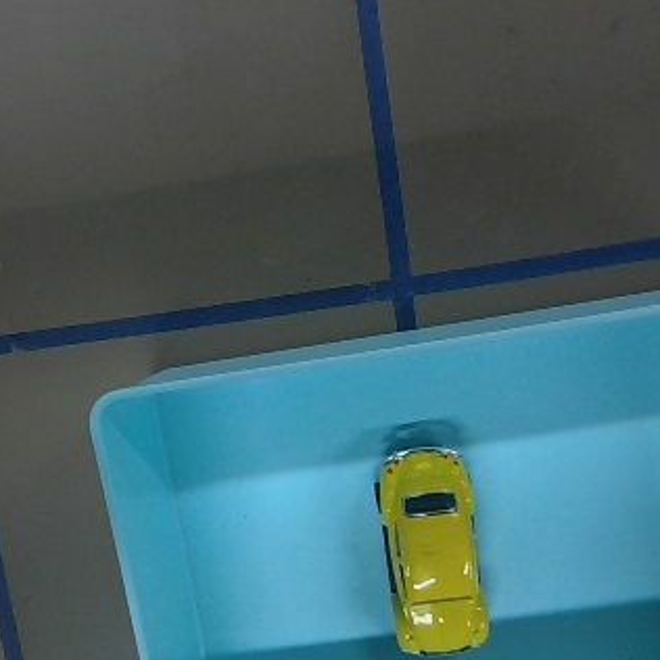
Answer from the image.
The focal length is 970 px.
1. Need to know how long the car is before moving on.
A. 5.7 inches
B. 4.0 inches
B
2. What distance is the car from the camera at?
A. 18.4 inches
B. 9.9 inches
A
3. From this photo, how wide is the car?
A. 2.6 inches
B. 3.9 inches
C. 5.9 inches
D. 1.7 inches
D
